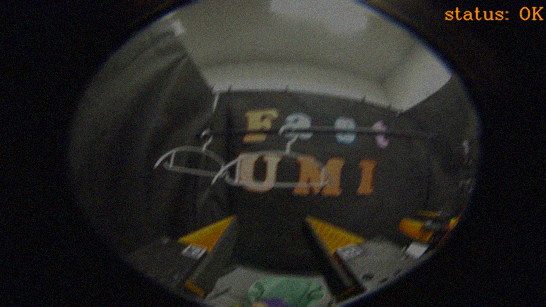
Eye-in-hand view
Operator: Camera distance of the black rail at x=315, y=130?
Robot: 0.358 m
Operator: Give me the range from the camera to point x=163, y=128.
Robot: 0.534 m
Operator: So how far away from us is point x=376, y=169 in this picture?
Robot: 0.825 m
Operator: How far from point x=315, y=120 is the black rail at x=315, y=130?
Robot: 0.685 m
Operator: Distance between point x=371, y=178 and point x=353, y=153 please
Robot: 0.265 m
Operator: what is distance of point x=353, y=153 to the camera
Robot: 0.867 m
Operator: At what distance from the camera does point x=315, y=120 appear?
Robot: 0.969 m
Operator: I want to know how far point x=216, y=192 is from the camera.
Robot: 0.970 m
